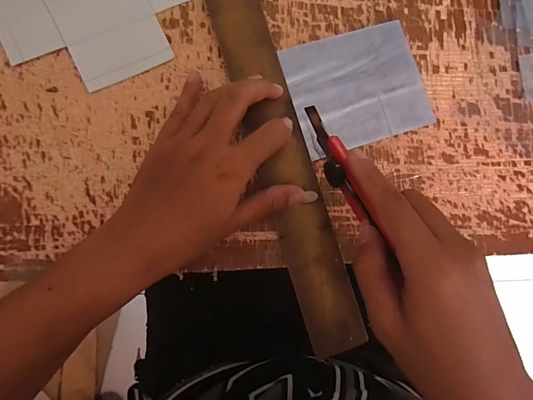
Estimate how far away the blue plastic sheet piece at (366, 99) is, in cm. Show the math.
Opposite edges: (294, 107), (418, 68)
Real span ≈ 12.1 cm
Apparent span = √((418 − 294)² + (107 − 68)²) = 130 px
Focal length ≈ 350 px
Depth = focal length × real span ÷ apparent span = 350 × 12.1 ÷ 130 = 32.6 cm
